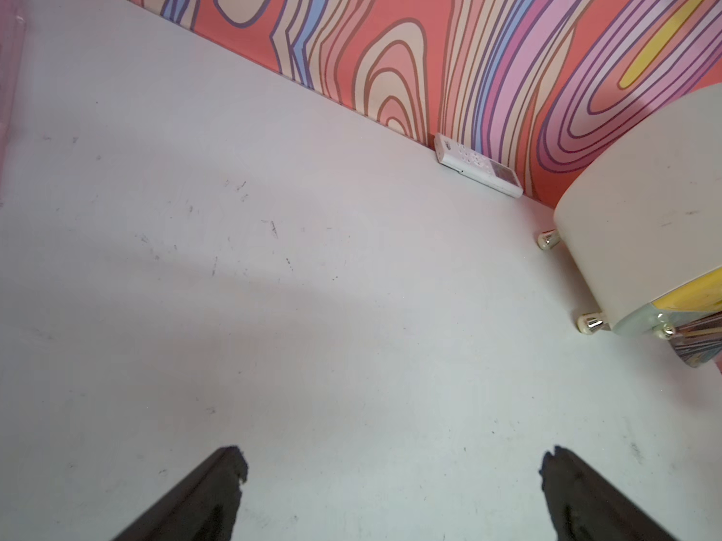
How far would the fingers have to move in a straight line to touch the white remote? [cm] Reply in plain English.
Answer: About 42.4 centimeters from the white remote.
